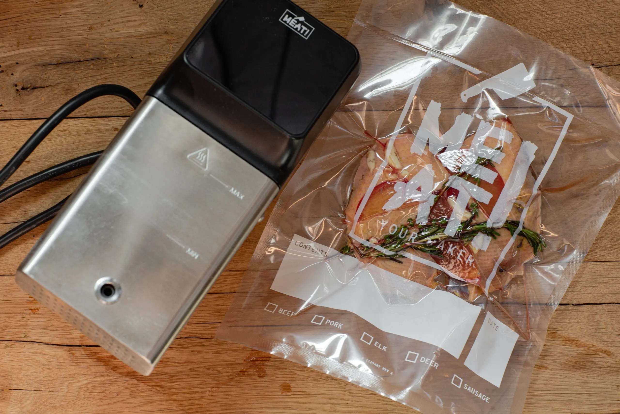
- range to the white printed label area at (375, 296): 359 mm.
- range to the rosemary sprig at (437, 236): 348 mm.
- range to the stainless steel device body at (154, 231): 291 mm.
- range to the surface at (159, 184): 292 mm.
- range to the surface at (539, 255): 372 mm.
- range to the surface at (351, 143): 367 mm.
